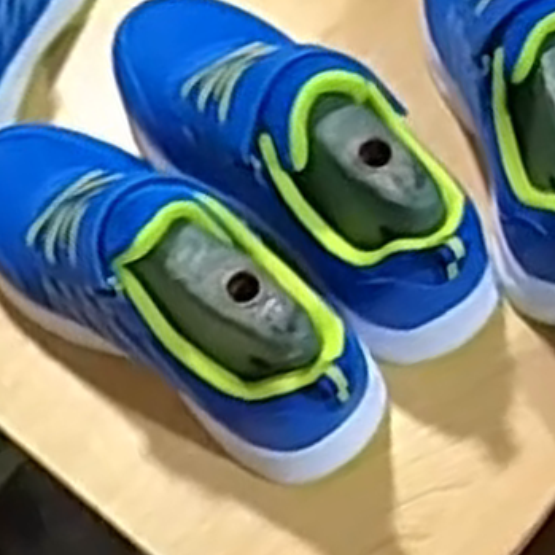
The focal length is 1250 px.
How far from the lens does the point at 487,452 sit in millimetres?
501

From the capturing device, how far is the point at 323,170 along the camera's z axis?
0.476m

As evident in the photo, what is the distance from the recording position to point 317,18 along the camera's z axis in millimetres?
620

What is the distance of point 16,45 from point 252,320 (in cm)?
21.7

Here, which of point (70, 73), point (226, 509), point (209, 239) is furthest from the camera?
point (70, 73)

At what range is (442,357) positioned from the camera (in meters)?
0.522

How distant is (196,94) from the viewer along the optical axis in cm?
52.0

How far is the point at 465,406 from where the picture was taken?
20.14 inches

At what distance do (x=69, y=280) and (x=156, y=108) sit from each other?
0.324 ft

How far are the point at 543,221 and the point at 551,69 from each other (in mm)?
57

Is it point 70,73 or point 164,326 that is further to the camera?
point 70,73

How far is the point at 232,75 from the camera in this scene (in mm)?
512

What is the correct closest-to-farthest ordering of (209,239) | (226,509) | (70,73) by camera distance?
(209,239), (226,509), (70,73)

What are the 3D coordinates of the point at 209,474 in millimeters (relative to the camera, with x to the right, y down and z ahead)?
(-28, 81, 512)

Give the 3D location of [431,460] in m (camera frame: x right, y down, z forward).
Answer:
(0.063, 0.074, 0.502)

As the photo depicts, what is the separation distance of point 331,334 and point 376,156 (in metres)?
0.070

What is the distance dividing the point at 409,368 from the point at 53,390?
0.151 metres

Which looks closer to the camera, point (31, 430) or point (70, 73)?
point (31, 430)

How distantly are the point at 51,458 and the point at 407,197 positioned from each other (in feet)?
0.609

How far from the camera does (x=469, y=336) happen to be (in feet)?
1.716

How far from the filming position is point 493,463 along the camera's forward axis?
49.8cm

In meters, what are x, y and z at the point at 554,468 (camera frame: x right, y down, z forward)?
(0.111, 0.077, 0.493)

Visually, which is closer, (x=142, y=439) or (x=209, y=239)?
(x=209, y=239)
